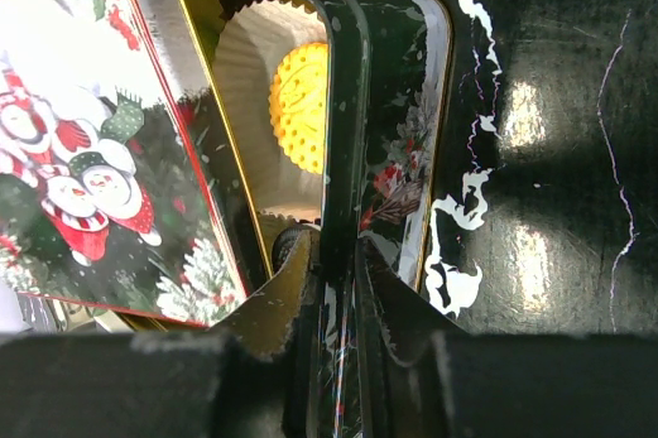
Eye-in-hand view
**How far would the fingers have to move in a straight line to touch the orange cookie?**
Around 2.2 inches

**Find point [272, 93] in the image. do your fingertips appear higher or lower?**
Lower

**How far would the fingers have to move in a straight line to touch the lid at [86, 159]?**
Around 4.1 inches

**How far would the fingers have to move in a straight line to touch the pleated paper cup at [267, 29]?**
Around 3.2 inches

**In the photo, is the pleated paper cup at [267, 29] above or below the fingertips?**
Above

